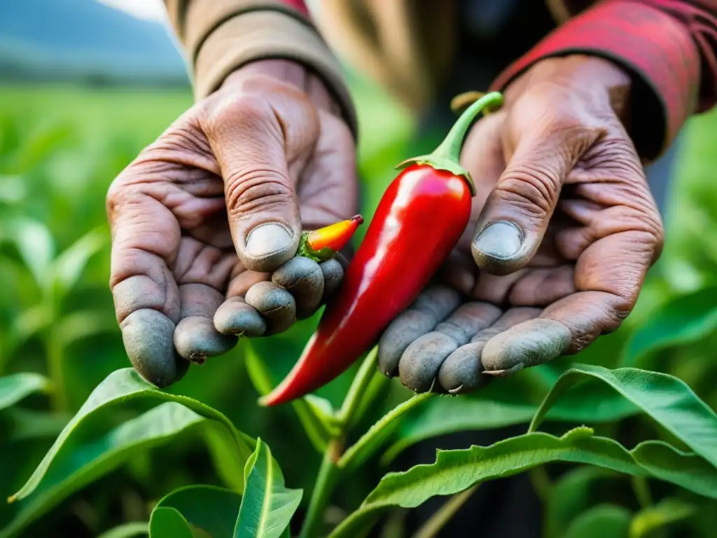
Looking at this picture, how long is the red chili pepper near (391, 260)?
It comes to about 8.3 inches.

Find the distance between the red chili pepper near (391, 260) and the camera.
The depth is 22.0 inches.

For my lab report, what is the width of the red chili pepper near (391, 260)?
It measures about 1.6 inches.

